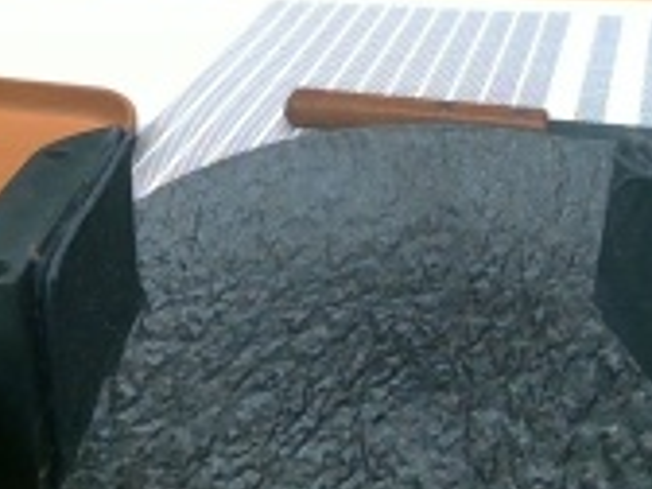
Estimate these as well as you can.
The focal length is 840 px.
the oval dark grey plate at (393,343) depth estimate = 0.221 m
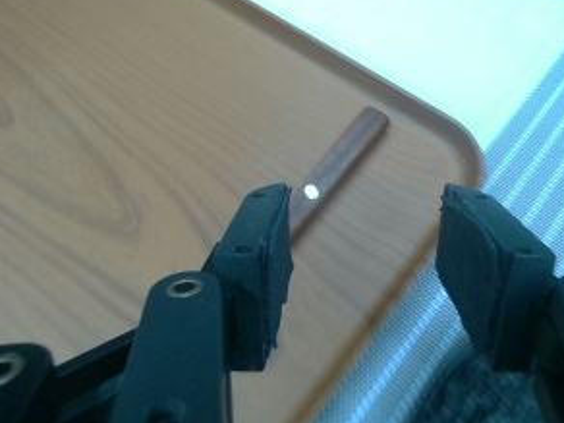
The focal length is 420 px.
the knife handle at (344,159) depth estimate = 0.220 m
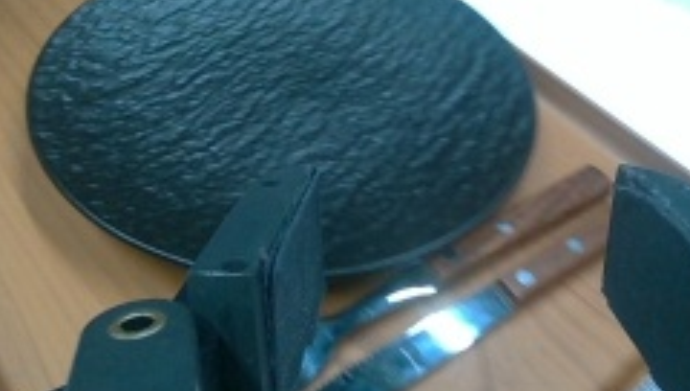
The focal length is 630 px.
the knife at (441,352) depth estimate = 0.212 m
